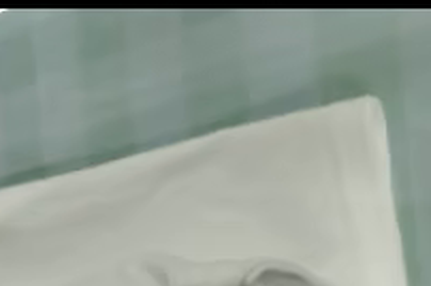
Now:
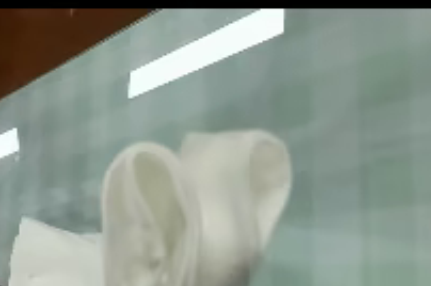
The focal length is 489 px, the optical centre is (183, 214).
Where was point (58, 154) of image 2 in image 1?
out of view
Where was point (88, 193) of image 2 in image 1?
out of view
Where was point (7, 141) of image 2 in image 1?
out of view
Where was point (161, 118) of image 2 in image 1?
out of view
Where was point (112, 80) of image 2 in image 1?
out of view
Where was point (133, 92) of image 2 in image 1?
out of view
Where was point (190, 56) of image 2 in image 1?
out of view
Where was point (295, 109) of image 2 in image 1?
[20, 80]
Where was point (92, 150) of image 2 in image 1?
out of view
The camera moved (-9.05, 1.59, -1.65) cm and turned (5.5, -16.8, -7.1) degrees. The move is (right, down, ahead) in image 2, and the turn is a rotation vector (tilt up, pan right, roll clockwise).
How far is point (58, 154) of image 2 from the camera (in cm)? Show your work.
Same point in image 1: out of view, so can't triangulate
Depth by eye ≈ 66.7 cm
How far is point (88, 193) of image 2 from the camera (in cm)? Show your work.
Same point in image 1: out of view, so can't triangulate
Depth by eye ≈ 60.6 cm
